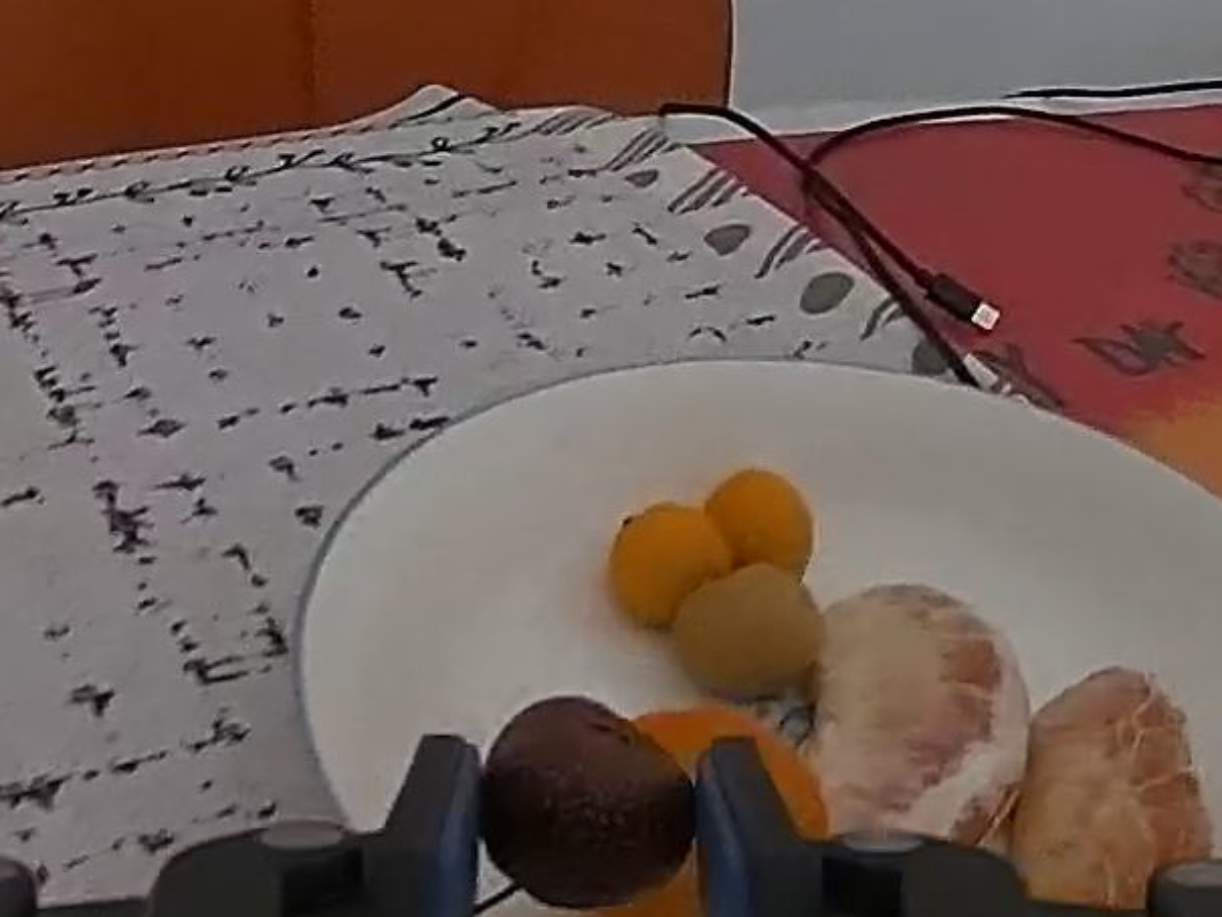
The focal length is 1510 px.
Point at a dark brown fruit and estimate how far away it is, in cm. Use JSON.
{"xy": [588, 800], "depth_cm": 13.7}
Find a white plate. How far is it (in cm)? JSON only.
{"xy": [1180, 524], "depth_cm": 31.1}
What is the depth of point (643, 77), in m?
0.83
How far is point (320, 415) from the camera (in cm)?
36.9
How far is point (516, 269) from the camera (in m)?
0.45
